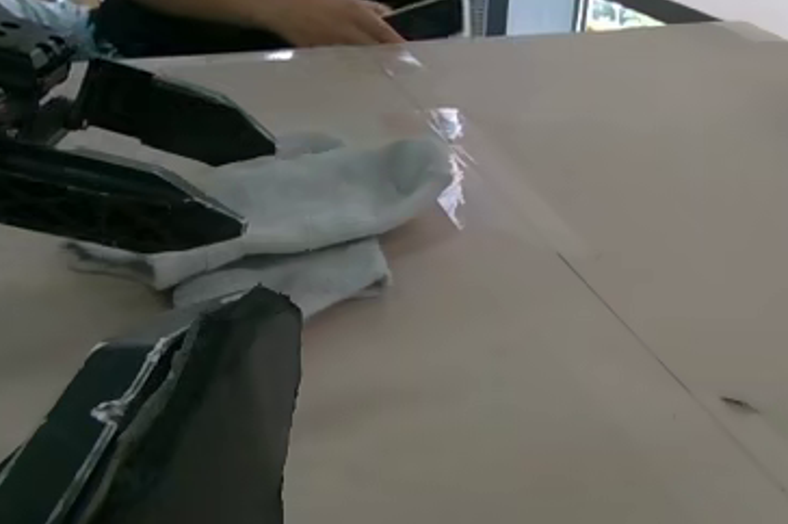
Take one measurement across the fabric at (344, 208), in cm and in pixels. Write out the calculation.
Physical size ≈ 15.4 cm
Edge pixels: (152, 287), (449, 166)
Apparent size = √((449 − 152)² + (287 − 166)²) = 321 px
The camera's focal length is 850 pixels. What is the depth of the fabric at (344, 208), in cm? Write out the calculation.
Depth = focal length × physical size / apparent size = 850 × 15.4 / 321 = 40.8 cm
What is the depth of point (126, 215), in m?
0.252
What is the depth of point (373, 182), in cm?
44.0
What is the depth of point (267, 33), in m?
0.832
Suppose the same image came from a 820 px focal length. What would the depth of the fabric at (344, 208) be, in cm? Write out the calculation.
Depth = focal length × physical size / apparent size = 820 × 15.4 / 321 = 39.3 cm
